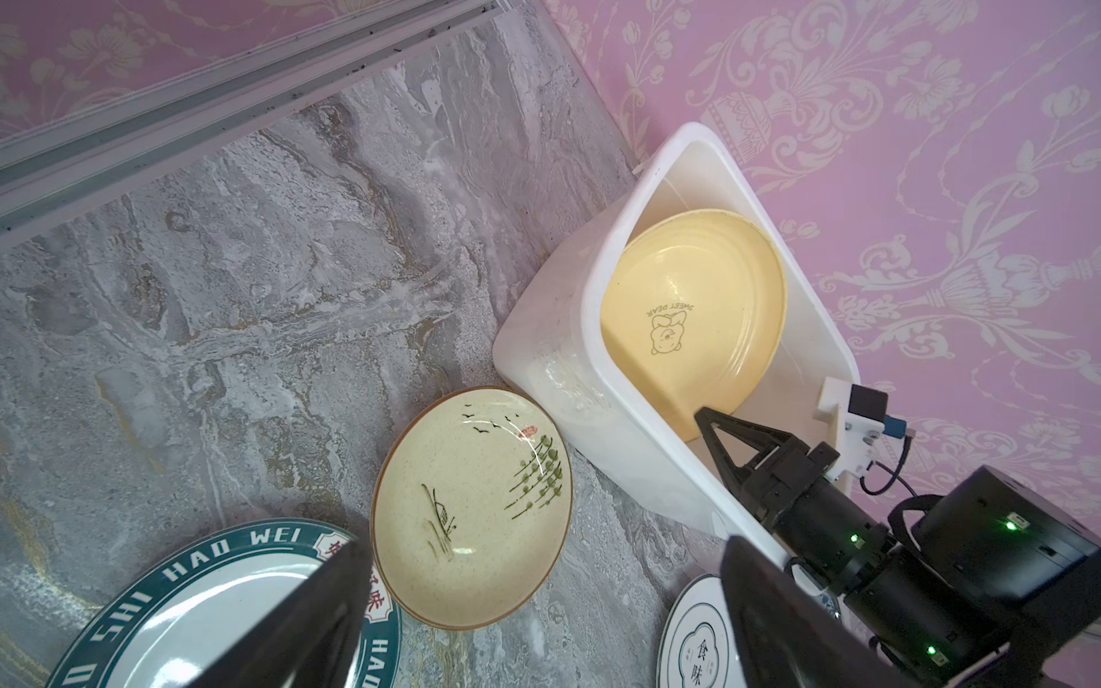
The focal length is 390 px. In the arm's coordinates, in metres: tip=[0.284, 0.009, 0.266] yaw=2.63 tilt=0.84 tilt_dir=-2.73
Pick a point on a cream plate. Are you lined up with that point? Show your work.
Cream plate: at (694, 309)
Spot straight below the gripper: (358, 458)
Offset right in the picture ≈ 0.263 m
Offset up in the picture ≈ 0.122 m
Picture right, in the arm's axes = (cos(yaw), sin(yaw)) = (cos(2.63), sin(2.63)) = (-0.872, 0.490)
Picture up, in the arm's axes = (-sin(yaw), cos(yaw)) = (-0.490, -0.872)
Move = offset right × picture right + offset up × picture up = 0.263 × (-0.872, 0.490) + 0.122 × (-0.490, -0.872) = (-0.289, 0.022) m
Target = tip + move = (0.284, 0.009) + (-0.289, 0.022) = (-0.005, 0.031) m
Distance to move = √((-0.289)² + 0.022²) = 0.290 m
Lined up (within 0.02 m)? 0.290 ≥ 0.02, so no
